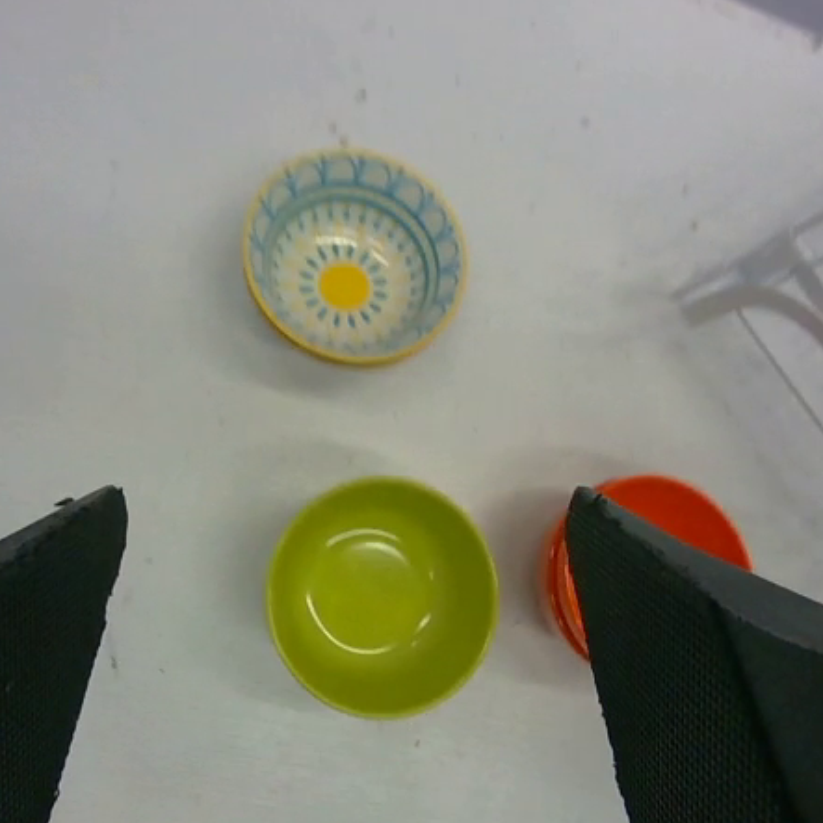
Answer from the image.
- How far from the camera would you say the dish rack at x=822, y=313 is in cm? Use a full sentence.
- Looking through the camera, the dish rack is about 41.0 centimetres away.
- How far does the TCP still need to travel forward to reach the level of the orange bowl at x=682, y=509 in cm? Use a full sentence.
- Along where the gripper points, the separation between its tips and the orange bowl at x=682, y=509 is 15.8 centimetres.
- What's the camera's distance to the green bowl at x=379, y=584 in cm? Use a full sentence.
- The estimated depth of the green bowl at x=379, y=584 from the camera is 40.0 centimetres.
- How far does the dish rack sit to either side of the jaws in cm? Use a full sentence.
- The side offset from the fingertips to the dish rack works out to 26.4 centimetres right.
- How much lateral travel brings the tool tip in line with the green bowl at x=379, y=584 in cm? Use a full sentence.
- For the fingers to line up with the green bowl at x=379, y=584, the hand should shift 1.0 centimetres right.
- How big is the sideways gap from the hand to the orange bowl at x=682, y=509, and which way in cm? Use a full sentence.
- For the fingers to line up with the orange bowl at x=682, y=509, the hand should shift 18.5 centimetres right.
